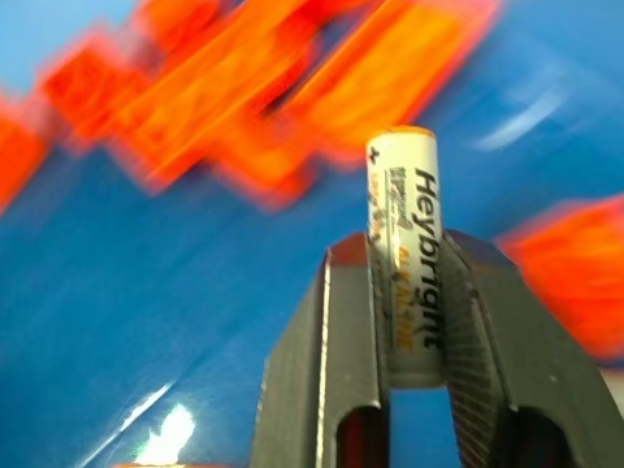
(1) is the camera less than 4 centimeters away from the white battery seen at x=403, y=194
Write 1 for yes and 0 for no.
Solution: 0
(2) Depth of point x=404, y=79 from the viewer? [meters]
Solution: The distance from the camera to point x=404, y=79 is 0.154 meters.
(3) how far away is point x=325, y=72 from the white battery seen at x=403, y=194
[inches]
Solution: The distance of the white battery seen at x=403, y=194 from point x=325, y=72 is about 3.2 inches.
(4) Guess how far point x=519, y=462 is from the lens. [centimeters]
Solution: From the lens, point x=519, y=462 is about 6.2 centimeters away.
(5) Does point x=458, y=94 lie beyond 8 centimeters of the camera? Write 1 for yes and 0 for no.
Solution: 1
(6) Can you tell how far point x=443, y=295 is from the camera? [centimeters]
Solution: From the lens, point x=443, y=295 is about 8.6 centimeters away.
